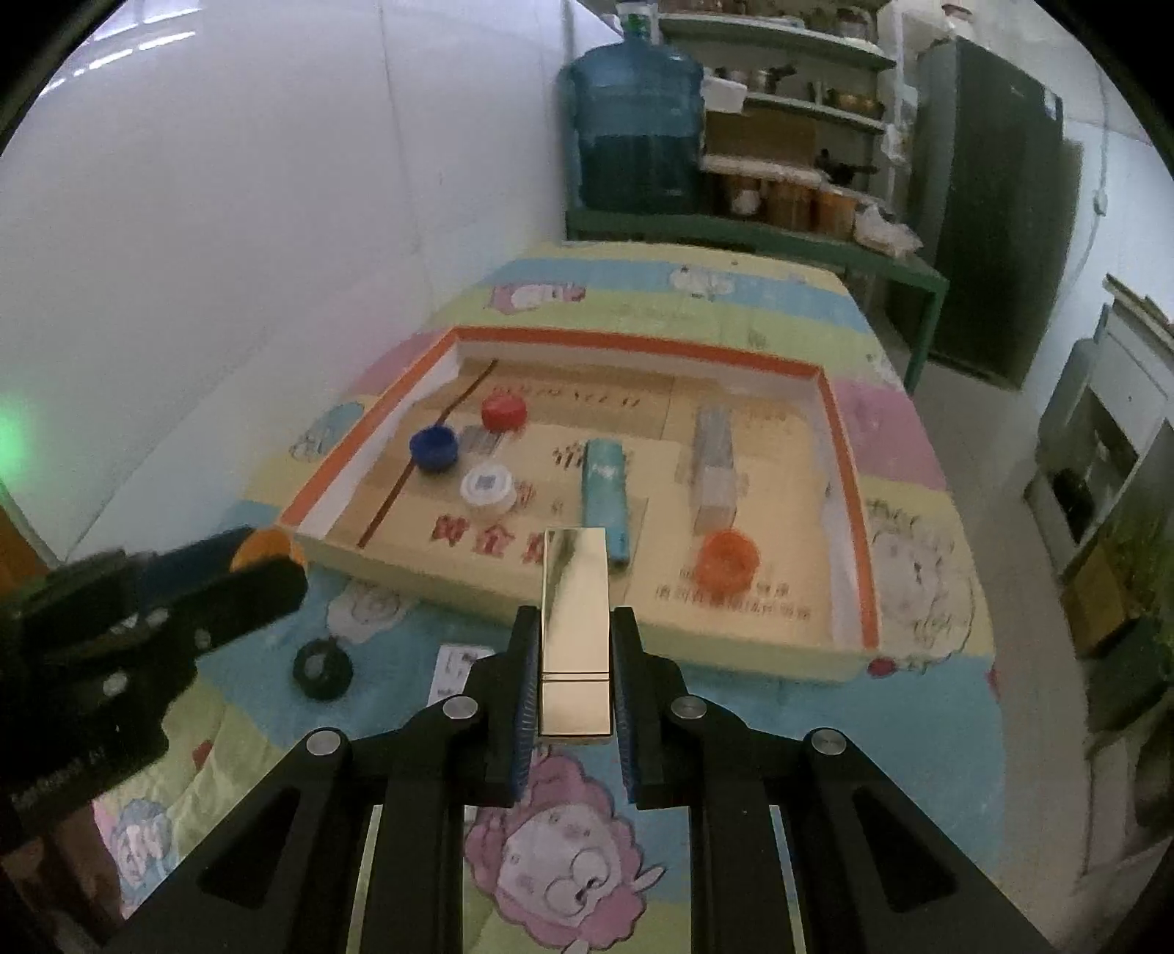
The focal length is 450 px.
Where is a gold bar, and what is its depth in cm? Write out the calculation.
Pixel: (574, 624)
Endpoints: (541, 633), (610, 633)
Size in the image = 610 - 541 = 69 px
True size ≈ 1.7 cm
Depth = focal length × true size / size in the image = 450 × 1.7 / 69 = 11.1 cm
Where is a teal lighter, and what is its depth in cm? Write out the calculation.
Pixel: (606, 483)
Endpoints: (581, 503), (628, 502)
Size in the image = √((628 - 581)² + (503 - 502)²) = 47 px
True size ≈ 2.5 cm
Depth = focal length × true size / size in the image = 450 × 2.5 / 47 = 23.9 cm
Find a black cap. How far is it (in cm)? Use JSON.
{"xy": [321, 668], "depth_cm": 17.5}
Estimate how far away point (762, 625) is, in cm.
19.3
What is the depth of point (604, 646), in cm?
11.1
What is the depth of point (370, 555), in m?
0.193
